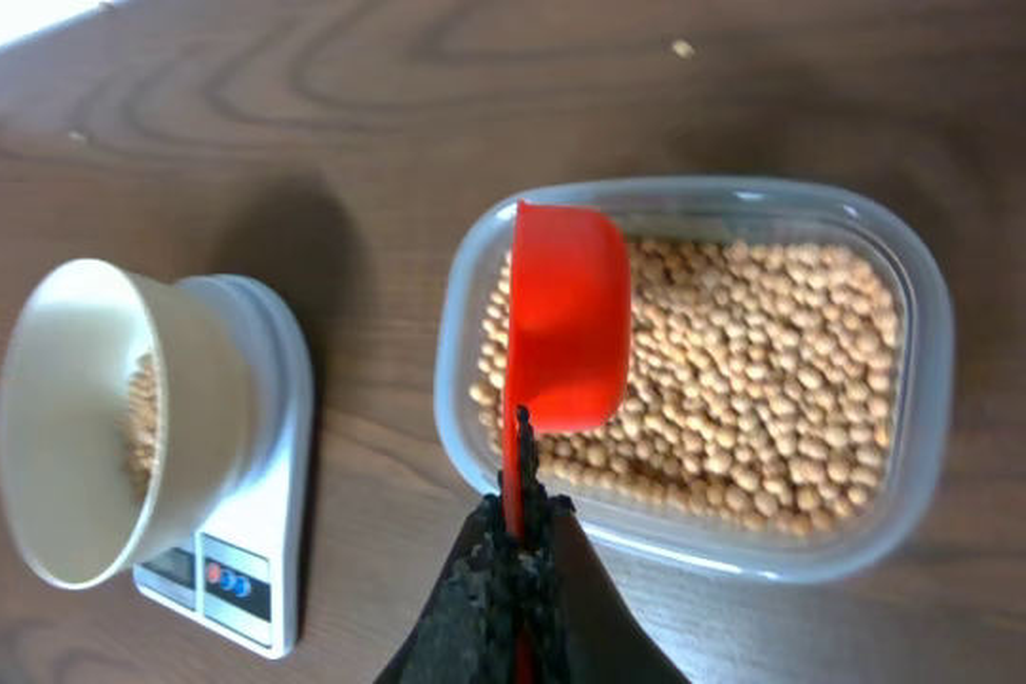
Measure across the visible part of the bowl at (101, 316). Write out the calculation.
Actual size ≈ 15.7 cm
Edge pixels: (89, 585), (150, 279)
Apparent size = √((150 − 89)² + (585 − 279)²) = 312 px
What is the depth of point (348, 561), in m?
0.35
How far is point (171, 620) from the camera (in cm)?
42.8
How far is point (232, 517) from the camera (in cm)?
36.9
